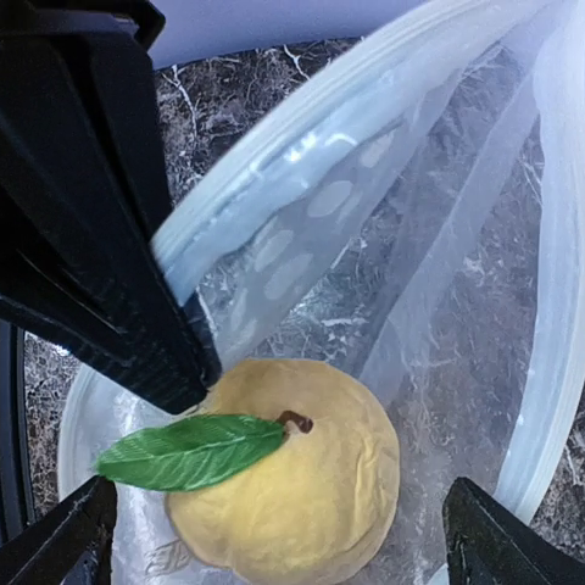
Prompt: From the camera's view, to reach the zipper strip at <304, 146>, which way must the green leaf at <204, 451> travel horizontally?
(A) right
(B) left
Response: (A)

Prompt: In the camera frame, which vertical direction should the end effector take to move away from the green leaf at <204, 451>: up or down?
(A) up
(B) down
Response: (B)

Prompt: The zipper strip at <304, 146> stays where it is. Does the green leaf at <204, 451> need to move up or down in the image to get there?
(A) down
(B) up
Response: (B)

